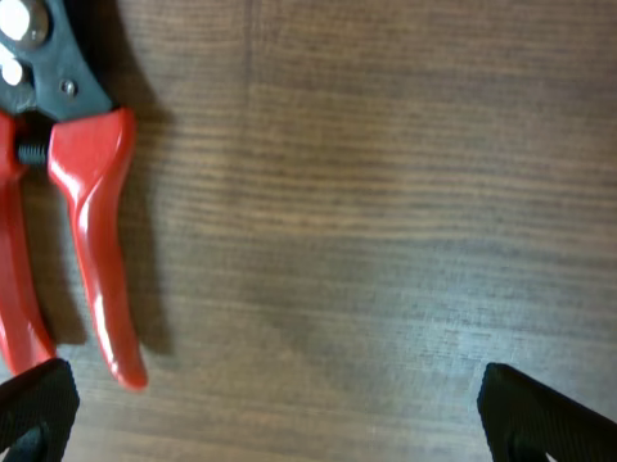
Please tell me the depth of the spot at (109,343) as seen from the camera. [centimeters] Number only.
13.1
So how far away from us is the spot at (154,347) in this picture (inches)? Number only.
5.9
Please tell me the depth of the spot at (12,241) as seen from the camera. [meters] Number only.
0.121
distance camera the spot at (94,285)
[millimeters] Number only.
123
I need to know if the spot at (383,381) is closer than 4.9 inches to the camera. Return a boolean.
False
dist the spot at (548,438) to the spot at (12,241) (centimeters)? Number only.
14.5
